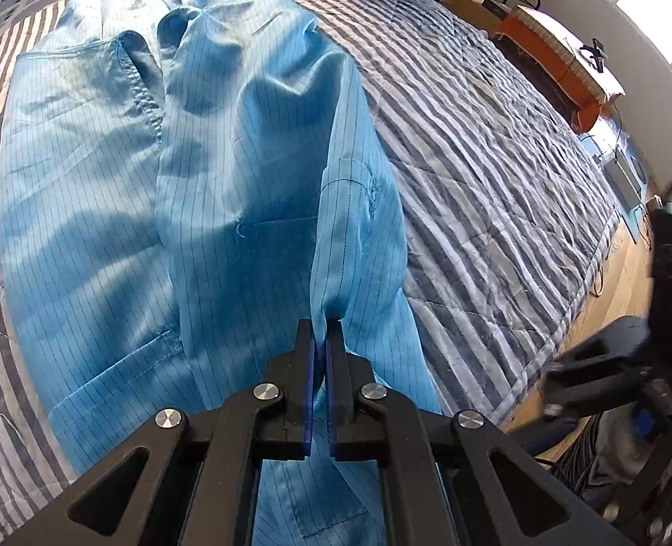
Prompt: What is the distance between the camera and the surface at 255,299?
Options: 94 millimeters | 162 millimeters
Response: 162 millimeters

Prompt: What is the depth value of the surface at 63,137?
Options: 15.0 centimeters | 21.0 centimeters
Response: 15.0 centimeters

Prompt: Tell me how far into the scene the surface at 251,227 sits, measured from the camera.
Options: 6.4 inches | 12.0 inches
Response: 6.4 inches

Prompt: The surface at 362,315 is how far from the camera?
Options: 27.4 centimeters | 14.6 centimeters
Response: 14.6 centimeters

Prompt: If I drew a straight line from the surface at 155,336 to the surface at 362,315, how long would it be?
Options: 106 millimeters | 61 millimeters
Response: 106 millimeters

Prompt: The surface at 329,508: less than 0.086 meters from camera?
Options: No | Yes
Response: No

